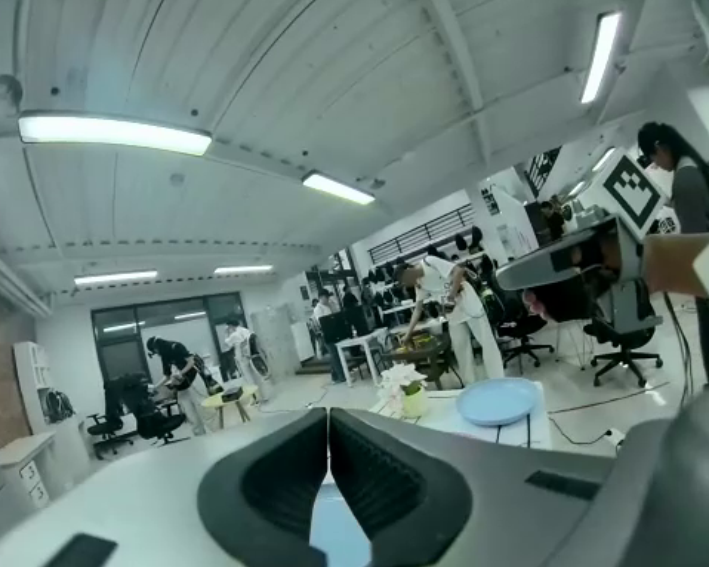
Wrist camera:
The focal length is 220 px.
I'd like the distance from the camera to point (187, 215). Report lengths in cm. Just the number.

232.0

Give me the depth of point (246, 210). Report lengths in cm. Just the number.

279.6

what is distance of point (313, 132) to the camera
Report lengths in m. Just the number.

1.912

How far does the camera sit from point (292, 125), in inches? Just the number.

68.4

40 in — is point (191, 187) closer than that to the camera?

Nope.

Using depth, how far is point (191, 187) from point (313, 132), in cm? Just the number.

138.8

